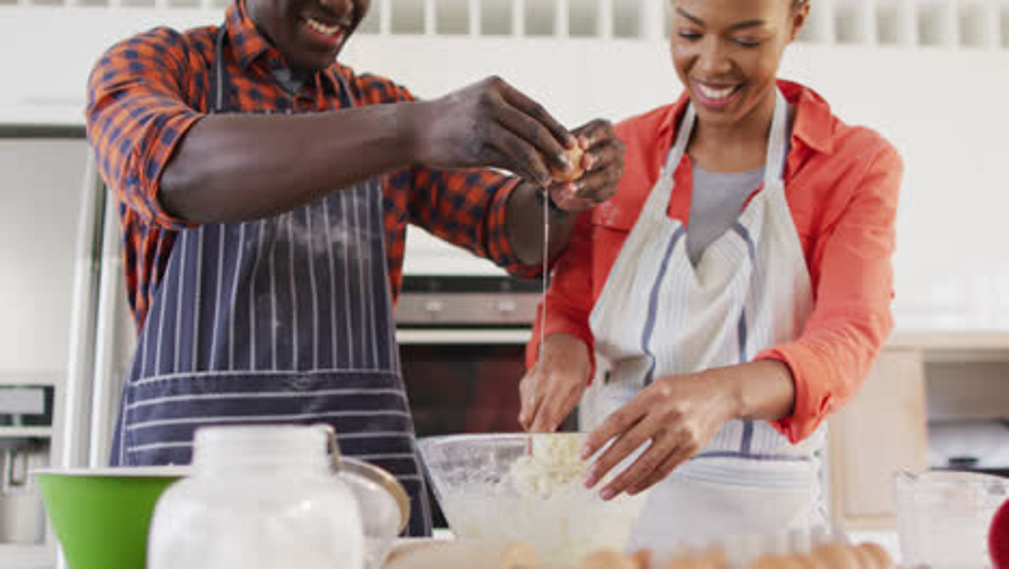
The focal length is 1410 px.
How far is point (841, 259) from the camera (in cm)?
169.5
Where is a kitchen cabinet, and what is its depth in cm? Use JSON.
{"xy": [878, 440], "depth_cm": 300.0}
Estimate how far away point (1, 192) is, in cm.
275.1
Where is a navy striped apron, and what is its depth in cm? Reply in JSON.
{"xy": [277, 332], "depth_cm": 168.6}
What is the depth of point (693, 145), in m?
1.877
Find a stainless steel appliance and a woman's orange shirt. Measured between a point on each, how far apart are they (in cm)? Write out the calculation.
Stainless steel appliance: at (464, 350), depth: about 283.8 cm
Woman's orange shirt: at (826, 233), depth: about 175.7 cm
Difference in the image plane: about 52.0 cm
Depth difference = 283.8 - 175.7 = 108.1 cm
Distance = sqrt(difference in the image plane^2 + depth difference^2) = sqrt(52.0^2 + 108.1^2) = 120.0 cm
